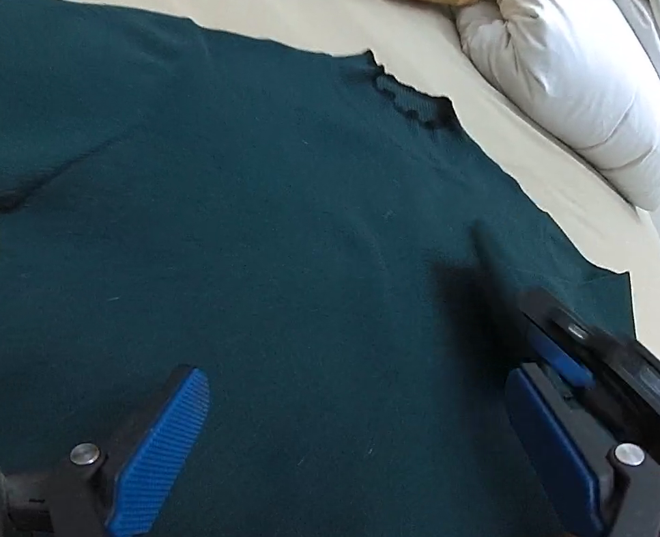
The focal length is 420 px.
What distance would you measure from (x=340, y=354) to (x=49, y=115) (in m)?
0.173

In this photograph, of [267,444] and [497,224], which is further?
[497,224]

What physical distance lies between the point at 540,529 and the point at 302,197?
9.53 inches

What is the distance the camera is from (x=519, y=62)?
0.472 meters

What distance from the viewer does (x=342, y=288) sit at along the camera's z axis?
20.1 cm

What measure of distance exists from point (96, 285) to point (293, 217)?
0.331ft

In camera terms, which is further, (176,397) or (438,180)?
(438,180)

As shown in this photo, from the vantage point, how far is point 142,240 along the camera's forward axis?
154mm

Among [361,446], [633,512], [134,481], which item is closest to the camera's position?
[633,512]

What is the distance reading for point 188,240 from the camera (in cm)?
16.6

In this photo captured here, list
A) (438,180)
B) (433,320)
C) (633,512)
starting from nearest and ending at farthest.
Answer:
1. (633,512)
2. (433,320)
3. (438,180)

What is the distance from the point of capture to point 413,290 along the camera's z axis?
230mm

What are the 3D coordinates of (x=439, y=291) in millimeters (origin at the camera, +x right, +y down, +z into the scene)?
(65, 14, 241)

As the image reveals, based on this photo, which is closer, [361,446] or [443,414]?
[361,446]

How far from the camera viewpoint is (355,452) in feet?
0.544

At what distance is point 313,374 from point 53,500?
124 millimetres

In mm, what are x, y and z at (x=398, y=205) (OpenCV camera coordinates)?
(43, -39, 258)

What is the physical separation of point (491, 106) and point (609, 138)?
25.2 centimetres

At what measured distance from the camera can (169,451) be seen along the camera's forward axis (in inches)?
3.55

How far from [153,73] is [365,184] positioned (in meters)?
0.140

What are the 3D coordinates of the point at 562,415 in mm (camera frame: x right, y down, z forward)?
(55, 36, 84)

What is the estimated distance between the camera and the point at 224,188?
7.39 inches

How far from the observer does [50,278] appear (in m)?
0.126
